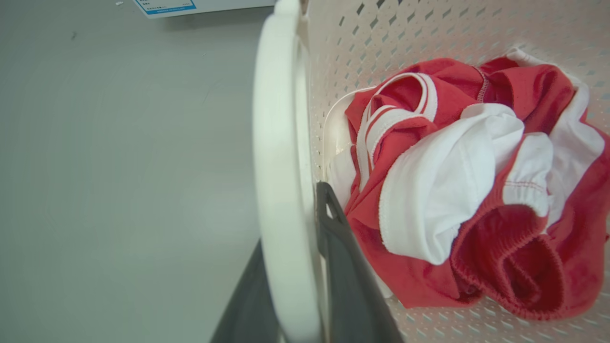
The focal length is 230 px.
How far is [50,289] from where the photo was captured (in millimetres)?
197

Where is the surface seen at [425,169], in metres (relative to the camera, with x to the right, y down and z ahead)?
(0.069, -0.007, 0.130)

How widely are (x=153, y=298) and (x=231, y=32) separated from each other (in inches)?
10.37

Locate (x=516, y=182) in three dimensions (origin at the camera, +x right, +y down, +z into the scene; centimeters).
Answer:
(12.2, 0.1, 12.7)

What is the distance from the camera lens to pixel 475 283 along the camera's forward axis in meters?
0.148

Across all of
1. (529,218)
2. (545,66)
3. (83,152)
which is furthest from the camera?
(83,152)

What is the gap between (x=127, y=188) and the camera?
0.689 feet

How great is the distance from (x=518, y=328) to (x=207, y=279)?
23.6cm

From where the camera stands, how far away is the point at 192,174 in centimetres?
20.7

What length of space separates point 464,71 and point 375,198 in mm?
139

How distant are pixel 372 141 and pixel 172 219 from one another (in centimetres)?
18.2

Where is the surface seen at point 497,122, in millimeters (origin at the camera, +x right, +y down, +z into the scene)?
(123, -38, 141)

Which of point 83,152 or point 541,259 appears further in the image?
point 83,152

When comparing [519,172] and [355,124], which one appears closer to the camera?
[519,172]

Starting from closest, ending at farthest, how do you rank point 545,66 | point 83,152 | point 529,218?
point 529,218 → point 545,66 → point 83,152

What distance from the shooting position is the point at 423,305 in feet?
0.498

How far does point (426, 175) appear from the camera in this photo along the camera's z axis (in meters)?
0.129

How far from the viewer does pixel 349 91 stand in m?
0.187

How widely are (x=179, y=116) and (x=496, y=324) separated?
29.7 cm

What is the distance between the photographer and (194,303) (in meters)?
0.204

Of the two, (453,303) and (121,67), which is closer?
(453,303)

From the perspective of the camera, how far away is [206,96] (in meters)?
0.213

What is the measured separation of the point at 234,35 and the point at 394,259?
0.802ft
